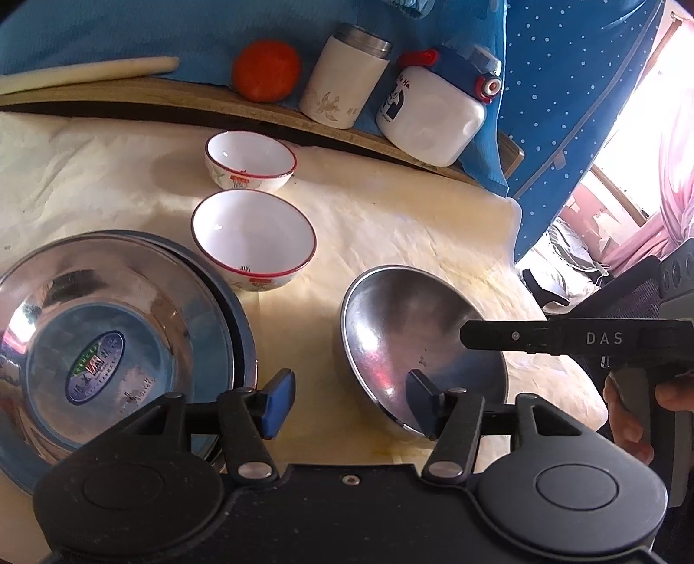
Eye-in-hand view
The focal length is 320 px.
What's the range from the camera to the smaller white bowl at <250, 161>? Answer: 0.293 metres
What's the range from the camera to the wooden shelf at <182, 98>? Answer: 0.232 metres
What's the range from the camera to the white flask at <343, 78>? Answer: 0.256 metres
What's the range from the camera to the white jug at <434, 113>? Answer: 0.288 metres
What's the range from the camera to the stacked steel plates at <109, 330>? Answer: 0.147 metres
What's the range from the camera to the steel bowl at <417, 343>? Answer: 0.214 metres
